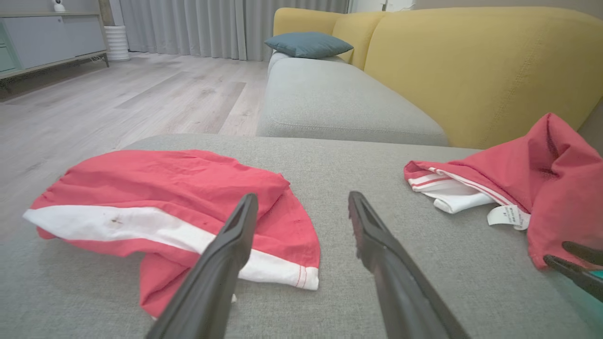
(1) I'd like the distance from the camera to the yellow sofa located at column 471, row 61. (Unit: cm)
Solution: about 64.4 cm
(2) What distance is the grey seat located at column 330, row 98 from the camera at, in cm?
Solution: about 71.0 cm
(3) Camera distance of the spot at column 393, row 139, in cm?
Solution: about 63.1 cm
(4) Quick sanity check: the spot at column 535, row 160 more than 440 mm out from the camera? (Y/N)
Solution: N
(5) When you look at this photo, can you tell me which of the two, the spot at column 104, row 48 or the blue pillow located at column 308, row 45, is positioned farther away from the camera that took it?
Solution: the spot at column 104, row 48
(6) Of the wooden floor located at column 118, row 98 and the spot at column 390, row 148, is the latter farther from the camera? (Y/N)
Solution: N
